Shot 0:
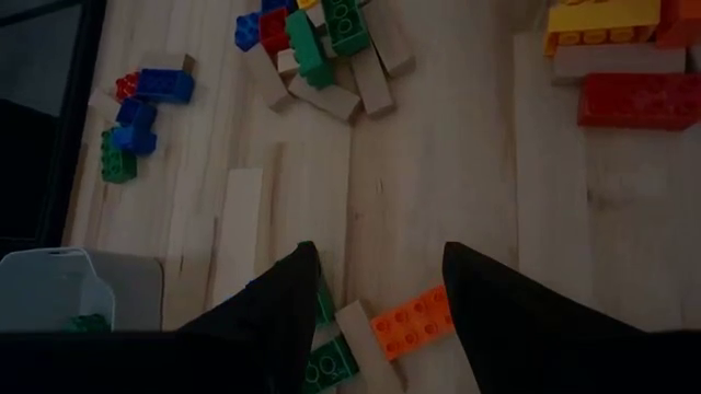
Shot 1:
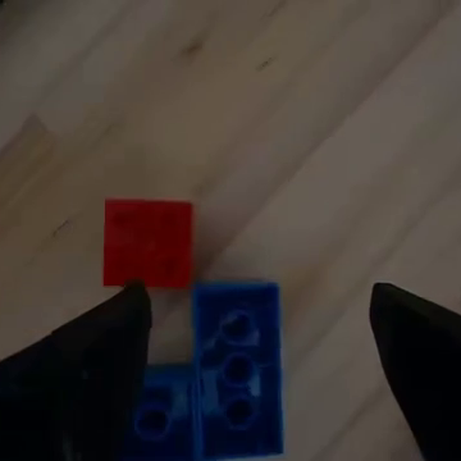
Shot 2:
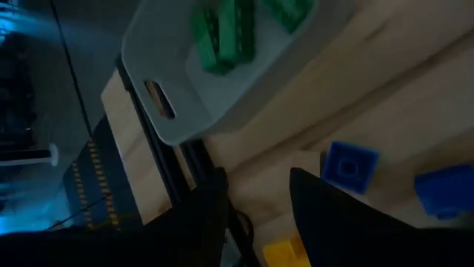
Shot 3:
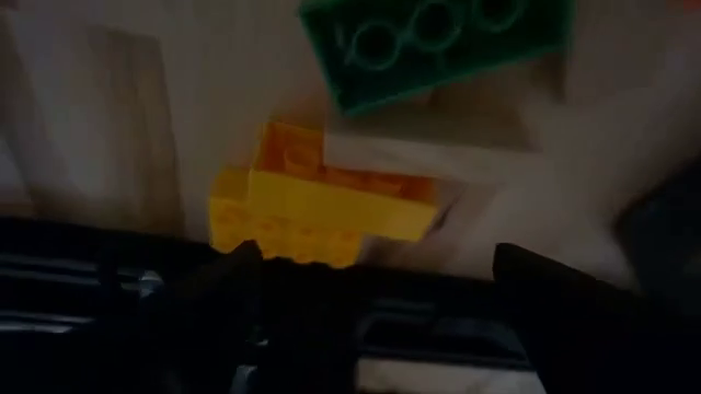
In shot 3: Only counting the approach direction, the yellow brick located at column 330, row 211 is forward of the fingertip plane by 17 millimetres.
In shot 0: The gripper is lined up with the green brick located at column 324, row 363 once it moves 33 millimetres left and 160 millimetres down.
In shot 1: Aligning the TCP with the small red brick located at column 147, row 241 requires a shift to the left.
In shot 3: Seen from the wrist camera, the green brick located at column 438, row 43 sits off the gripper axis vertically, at 62 millimetres up.
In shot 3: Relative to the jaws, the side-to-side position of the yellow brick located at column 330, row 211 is 18 millimetres left.
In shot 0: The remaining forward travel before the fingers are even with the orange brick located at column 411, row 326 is 118 millimetres.
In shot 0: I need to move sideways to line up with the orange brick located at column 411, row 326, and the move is 33 millimetres right.
